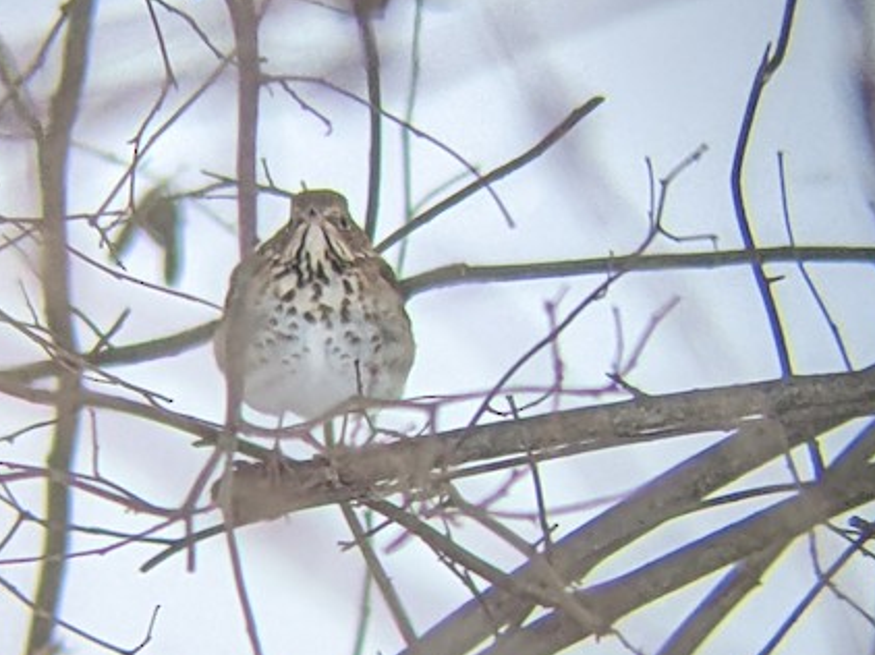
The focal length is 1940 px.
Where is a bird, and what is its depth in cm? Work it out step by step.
Position in the image: (314, 318)
Edge pixels: (305, 419), (326, 191)
Apparent size = √((326 − 305)² + (419 − 191)²) = 229 px
True size ≈ 10.5 cm
Depth = focal length × true size ÷ apparent size = 1940 × 10.5 ÷ 229 = 89.0 cm
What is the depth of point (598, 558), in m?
0.782
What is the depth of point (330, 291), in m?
0.885
